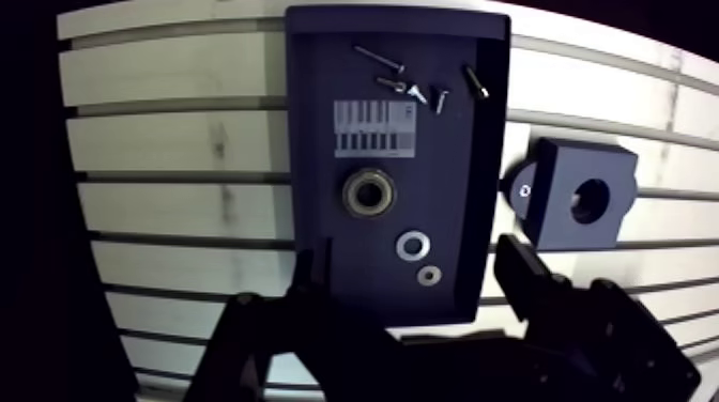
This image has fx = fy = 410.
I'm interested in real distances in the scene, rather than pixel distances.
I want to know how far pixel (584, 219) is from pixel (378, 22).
~0.198 m
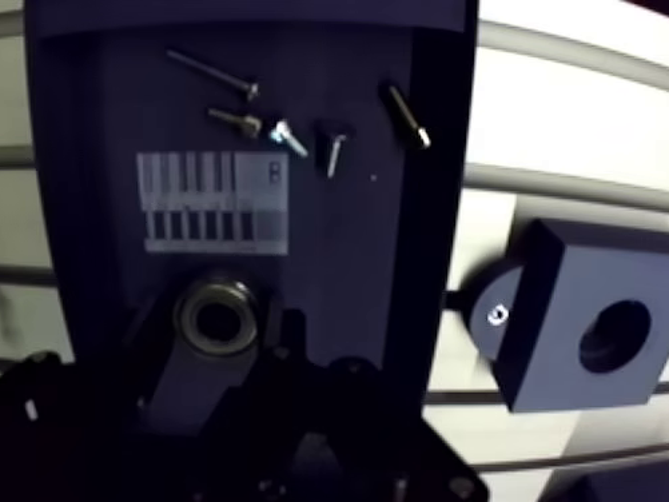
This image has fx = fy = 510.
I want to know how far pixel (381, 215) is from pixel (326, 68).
~0.052 m
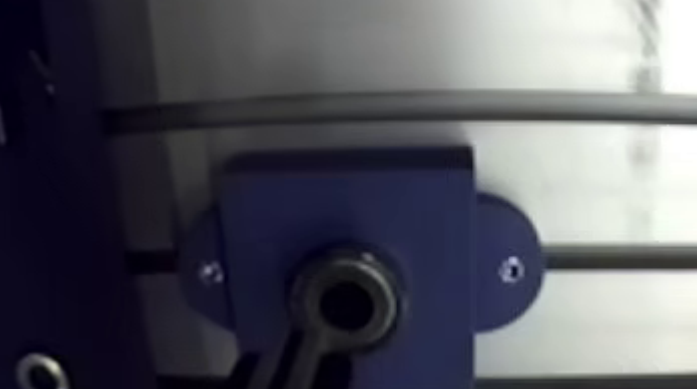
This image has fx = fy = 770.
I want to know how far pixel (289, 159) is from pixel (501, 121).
~0.065 m
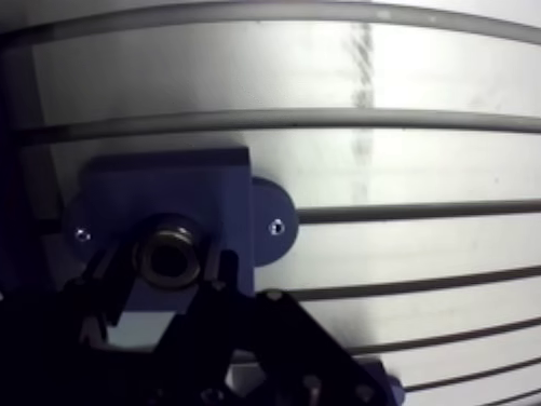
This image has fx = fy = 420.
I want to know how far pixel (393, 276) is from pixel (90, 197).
~0.167 m
